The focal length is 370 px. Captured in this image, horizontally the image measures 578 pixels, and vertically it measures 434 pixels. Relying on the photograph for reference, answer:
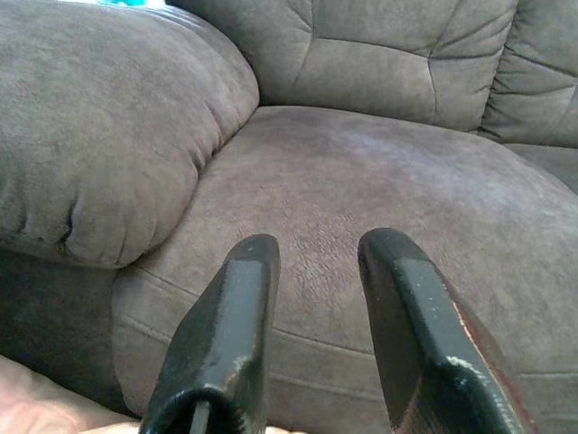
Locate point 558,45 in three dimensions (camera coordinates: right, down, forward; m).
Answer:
(0.497, -0.299, 0.669)

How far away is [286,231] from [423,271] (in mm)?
249

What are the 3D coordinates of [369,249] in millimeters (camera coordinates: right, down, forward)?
(20, 10, 91)

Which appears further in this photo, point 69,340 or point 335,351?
point 69,340

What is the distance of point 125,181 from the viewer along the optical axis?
247 millimetres

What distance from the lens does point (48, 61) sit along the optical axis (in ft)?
0.817

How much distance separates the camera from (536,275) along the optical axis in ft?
1.045

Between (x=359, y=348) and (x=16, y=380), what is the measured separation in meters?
0.306

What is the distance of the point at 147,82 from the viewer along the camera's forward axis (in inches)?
12.52

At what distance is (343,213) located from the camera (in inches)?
13.34

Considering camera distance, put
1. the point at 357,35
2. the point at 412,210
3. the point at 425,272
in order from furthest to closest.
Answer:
the point at 357,35 > the point at 412,210 > the point at 425,272

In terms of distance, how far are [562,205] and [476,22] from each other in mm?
426

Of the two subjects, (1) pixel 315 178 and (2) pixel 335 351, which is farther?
(1) pixel 315 178

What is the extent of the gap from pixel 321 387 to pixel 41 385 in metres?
0.260

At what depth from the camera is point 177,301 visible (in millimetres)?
284

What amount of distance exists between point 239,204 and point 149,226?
0.315 ft

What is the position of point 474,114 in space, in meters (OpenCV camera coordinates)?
(0.360, -0.182, 0.700)

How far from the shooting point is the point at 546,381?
29.0 cm

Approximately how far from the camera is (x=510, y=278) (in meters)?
0.313

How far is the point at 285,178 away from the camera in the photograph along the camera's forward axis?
1.232 feet

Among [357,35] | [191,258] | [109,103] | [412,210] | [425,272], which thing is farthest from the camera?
[357,35]

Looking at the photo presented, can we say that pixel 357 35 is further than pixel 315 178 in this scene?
Yes

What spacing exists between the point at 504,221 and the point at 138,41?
0.403m
